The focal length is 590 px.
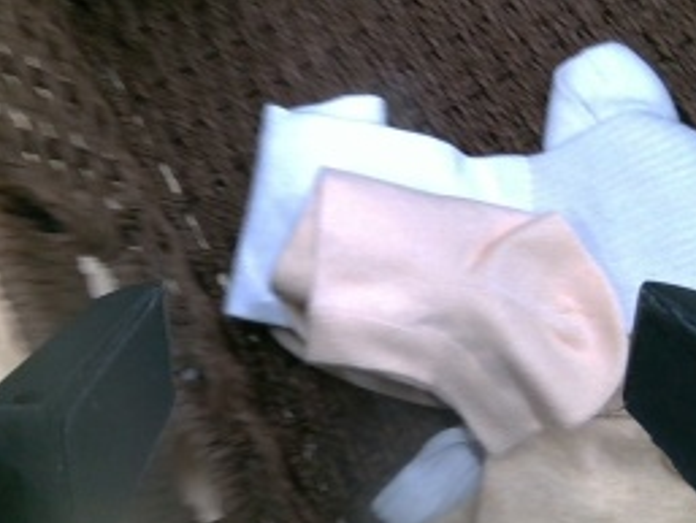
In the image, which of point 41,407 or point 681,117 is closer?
point 41,407

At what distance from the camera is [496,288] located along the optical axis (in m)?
0.165

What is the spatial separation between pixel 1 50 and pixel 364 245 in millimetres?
115

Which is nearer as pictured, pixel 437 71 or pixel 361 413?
pixel 361 413

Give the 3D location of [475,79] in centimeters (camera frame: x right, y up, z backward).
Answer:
(4.9, 7.0, -22.8)

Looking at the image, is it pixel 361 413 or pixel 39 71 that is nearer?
pixel 39 71

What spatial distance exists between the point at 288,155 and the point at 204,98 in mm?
55

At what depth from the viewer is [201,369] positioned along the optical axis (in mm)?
164

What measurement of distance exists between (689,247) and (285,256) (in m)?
0.121

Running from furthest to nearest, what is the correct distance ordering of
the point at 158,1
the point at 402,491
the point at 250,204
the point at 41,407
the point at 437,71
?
1. the point at 158,1
2. the point at 437,71
3. the point at 250,204
4. the point at 402,491
5. the point at 41,407

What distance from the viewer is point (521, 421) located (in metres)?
0.170

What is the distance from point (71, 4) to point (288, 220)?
0.146 metres

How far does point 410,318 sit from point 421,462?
0.053 metres

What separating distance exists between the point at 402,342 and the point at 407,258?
2.5 cm

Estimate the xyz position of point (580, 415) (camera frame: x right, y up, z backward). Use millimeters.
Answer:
(65, -43, -162)

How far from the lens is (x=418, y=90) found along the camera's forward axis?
0.754 feet

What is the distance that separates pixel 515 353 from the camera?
0.159m

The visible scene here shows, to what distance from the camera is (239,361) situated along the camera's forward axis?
0.199m

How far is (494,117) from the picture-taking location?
0.223 metres

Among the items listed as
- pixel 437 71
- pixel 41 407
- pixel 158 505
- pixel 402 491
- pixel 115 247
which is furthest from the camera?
pixel 437 71

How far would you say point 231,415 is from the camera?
0.533ft

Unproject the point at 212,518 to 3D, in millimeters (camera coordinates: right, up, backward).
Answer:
(-32, -60, -136)

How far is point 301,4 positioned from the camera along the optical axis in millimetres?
246
